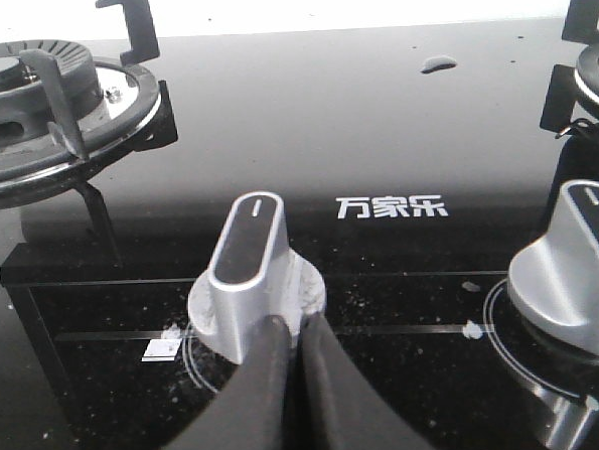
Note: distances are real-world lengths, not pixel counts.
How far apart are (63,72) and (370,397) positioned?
0.28 metres

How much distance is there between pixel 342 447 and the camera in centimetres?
6.7

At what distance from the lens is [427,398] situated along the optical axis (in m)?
0.15

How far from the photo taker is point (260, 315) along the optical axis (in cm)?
13.6

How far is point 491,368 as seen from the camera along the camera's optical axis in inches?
6.05

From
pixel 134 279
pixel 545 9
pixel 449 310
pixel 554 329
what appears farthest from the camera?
pixel 545 9

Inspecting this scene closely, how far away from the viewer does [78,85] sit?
29.6 cm

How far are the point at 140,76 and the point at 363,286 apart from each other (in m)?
0.25

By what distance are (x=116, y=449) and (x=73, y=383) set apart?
0.099ft

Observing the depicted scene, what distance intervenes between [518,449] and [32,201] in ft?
0.77

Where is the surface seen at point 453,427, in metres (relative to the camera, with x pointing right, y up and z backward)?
(0.042, -0.055, -0.140)

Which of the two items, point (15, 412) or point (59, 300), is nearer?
point (15, 412)

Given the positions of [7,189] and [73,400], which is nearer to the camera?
[73,400]

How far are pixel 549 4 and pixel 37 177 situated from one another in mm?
486

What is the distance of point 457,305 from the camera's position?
0.573 feet

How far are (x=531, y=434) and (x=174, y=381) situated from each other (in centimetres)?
10.3

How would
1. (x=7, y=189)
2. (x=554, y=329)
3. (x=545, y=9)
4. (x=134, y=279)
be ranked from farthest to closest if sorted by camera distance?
(x=545, y=9) → (x=7, y=189) → (x=134, y=279) → (x=554, y=329)

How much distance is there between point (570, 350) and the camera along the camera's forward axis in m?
0.15

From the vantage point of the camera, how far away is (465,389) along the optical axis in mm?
149

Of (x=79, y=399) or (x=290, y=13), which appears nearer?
(x=79, y=399)

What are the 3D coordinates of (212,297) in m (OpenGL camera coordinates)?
(-0.023, -0.019, -0.134)

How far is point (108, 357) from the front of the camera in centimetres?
16.6

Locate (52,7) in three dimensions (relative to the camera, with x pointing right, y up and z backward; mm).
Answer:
(-266, 235, -532)
